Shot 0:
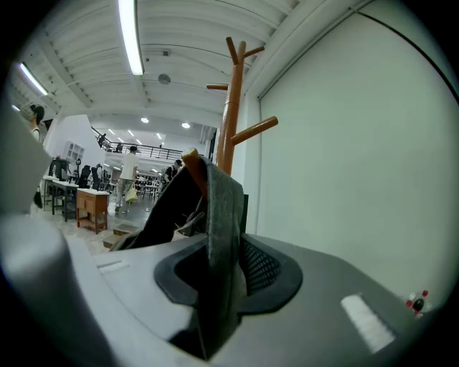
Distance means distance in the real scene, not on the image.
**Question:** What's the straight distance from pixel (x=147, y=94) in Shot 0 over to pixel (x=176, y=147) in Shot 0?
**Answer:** 485.0 cm.

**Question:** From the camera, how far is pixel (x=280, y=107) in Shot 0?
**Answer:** 102.5 cm.

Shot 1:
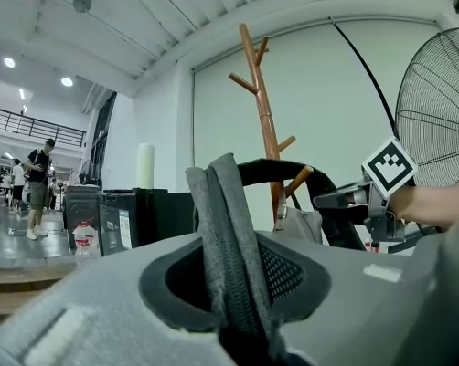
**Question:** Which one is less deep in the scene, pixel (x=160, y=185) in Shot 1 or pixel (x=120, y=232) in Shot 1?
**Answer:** Pixel (x=120, y=232) in Shot 1.

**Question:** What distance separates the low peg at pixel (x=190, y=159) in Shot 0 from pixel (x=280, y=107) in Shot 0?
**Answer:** 136.8 cm.

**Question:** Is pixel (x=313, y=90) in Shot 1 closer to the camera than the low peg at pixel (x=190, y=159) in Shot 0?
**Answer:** No.

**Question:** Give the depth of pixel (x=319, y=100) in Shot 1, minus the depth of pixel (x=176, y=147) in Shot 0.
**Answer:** -530.7 cm.

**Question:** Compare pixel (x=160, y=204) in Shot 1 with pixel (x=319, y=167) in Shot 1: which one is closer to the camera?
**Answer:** Pixel (x=160, y=204) in Shot 1.

